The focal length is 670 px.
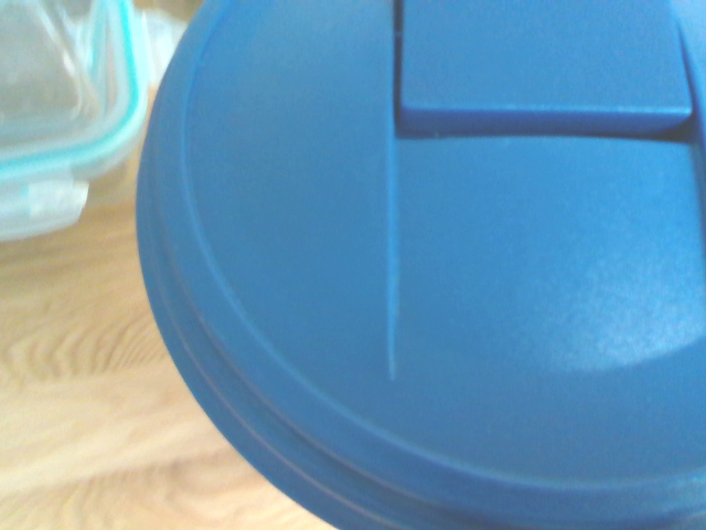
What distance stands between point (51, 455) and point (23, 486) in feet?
0.056

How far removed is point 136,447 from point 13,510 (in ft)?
0.192

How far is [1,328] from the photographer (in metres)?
0.343

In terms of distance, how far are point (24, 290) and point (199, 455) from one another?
12.8 centimetres

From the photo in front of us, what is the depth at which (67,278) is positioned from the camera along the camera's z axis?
356 millimetres

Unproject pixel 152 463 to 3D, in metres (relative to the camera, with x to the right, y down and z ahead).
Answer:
(-0.095, 0.097, 0.319)

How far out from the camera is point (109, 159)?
0.321 metres

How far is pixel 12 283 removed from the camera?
13.92 inches

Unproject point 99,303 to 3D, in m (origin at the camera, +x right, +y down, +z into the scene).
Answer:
(-0.133, 0.023, 0.351)

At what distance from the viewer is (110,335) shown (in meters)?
0.344

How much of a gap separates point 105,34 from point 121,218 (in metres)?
0.096

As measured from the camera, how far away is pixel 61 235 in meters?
0.367

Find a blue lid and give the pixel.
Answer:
[441,277]

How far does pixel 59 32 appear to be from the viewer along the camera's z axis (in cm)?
34.6

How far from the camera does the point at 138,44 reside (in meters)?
0.338
